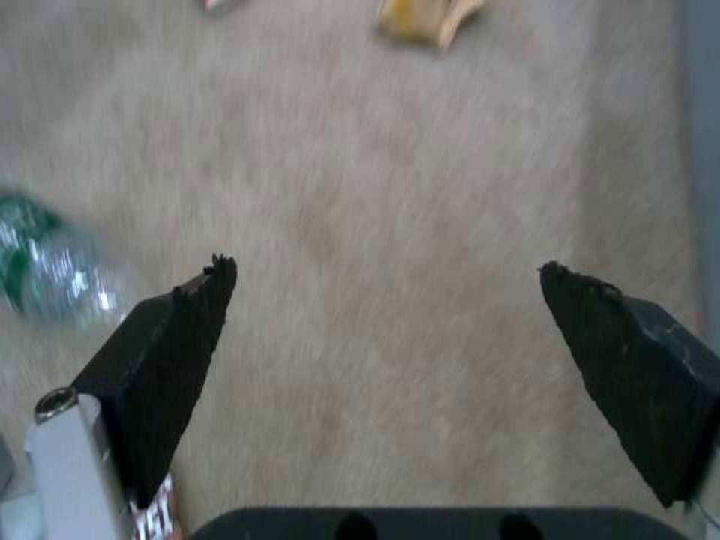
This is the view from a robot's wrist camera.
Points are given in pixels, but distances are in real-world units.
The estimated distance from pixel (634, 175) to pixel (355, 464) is 39 cm.
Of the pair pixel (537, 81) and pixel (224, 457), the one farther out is pixel (537, 81).
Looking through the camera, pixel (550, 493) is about 26 cm away.
